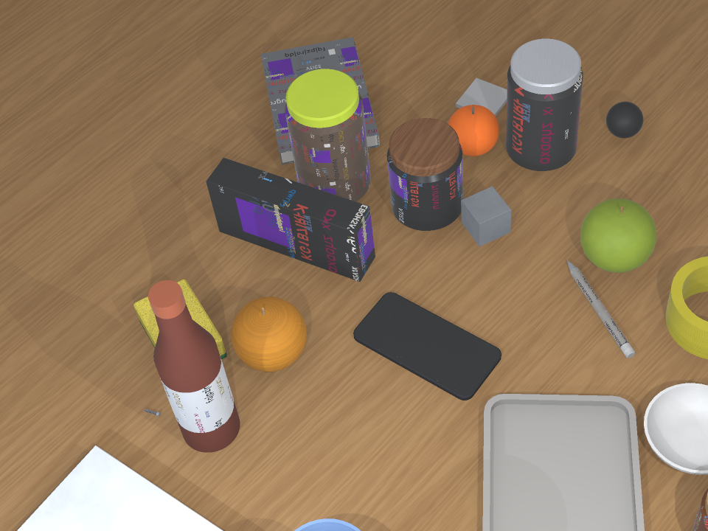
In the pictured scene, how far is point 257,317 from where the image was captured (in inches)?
49.00

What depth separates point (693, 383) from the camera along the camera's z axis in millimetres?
1208

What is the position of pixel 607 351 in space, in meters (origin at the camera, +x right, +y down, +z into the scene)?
(0.263, 0.089, 1.270)

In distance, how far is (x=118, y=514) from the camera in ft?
3.846

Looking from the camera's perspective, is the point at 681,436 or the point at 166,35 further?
the point at 166,35

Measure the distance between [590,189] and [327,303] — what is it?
33.2cm

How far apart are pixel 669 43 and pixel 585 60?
0.110m

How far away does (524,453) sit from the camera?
3.947 ft

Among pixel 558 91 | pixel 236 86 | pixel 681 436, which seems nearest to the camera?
pixel 681 436

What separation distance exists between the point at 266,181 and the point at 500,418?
36.0 cm

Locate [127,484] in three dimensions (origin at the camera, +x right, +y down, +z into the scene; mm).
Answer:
(-220, 213, 1191)

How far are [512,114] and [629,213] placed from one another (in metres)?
0.185

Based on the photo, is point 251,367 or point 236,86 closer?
point 251,367

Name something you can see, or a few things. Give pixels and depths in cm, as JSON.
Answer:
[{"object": "ball", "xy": [625, 119], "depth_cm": 141.6}]

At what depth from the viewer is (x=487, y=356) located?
1.269 meters

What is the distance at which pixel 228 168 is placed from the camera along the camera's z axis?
1.349 meters

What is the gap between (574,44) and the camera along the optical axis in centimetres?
155.2

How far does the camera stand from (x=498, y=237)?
54.00 inches
